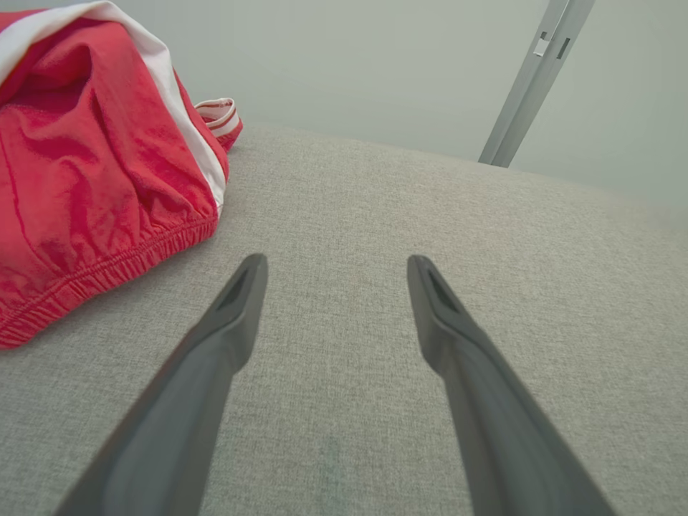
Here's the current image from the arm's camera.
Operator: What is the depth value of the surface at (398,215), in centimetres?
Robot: About 29.8 cm
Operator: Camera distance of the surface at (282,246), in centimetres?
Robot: About 24.4 cm
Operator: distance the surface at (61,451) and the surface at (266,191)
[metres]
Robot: About 0.214 m
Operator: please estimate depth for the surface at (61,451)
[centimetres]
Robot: About 13.9 cm
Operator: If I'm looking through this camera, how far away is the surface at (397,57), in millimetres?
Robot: About 619 mm
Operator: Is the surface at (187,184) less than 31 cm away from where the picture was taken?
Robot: Yes
